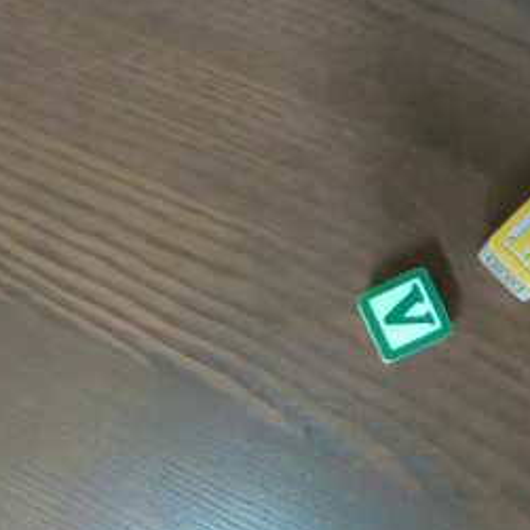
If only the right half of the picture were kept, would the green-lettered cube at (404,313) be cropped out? no
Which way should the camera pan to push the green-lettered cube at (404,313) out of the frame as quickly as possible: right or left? left
